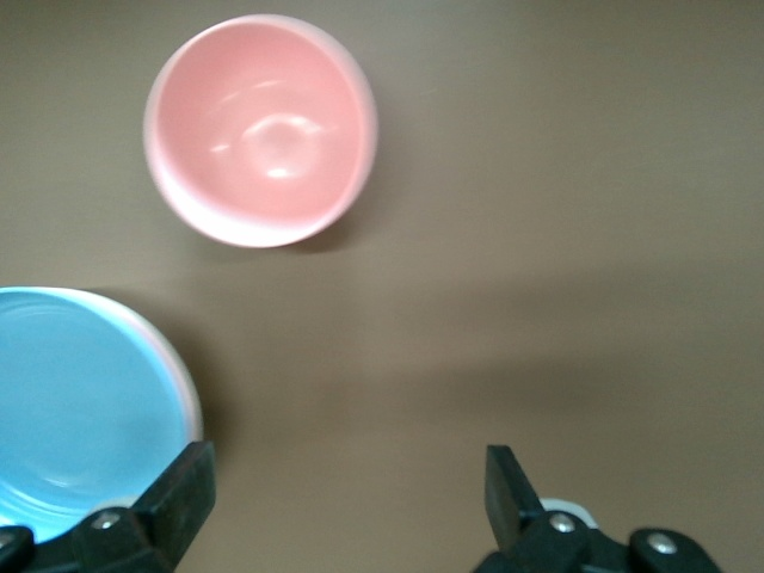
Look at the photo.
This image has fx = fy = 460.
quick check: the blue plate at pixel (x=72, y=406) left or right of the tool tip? left
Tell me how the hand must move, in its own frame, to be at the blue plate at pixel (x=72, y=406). 0.220 m to the left, 0.048 m down and 0.174 m forward
